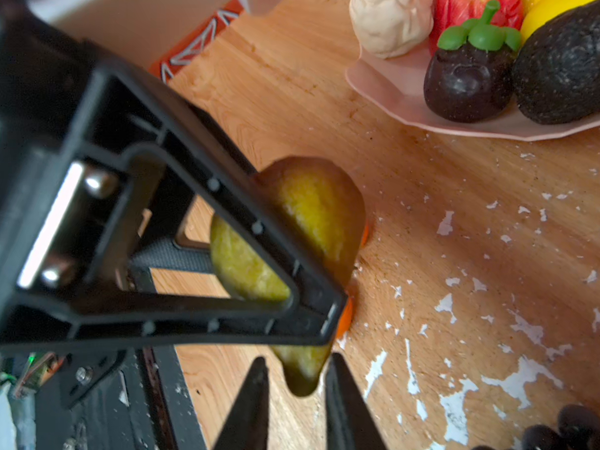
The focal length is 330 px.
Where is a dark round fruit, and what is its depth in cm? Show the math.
Position in the image: (577, 422)
Opposite edges: (566, 441), (592, 411)
Size in the image = sqrt((592 - 566)**2 + (441 - 411)**2) = 40 px
True size ~ 1.7 cm
Distance = focal length * true size / size in the image = 330 * 1.7 / 40 = 14.0 cm
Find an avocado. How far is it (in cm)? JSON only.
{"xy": [587, 57], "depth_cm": 16.7}
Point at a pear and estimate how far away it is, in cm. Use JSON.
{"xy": [310, 189], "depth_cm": 10.6}
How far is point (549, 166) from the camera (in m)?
0.235
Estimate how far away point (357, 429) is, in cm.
6.7
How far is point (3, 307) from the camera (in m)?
0.081
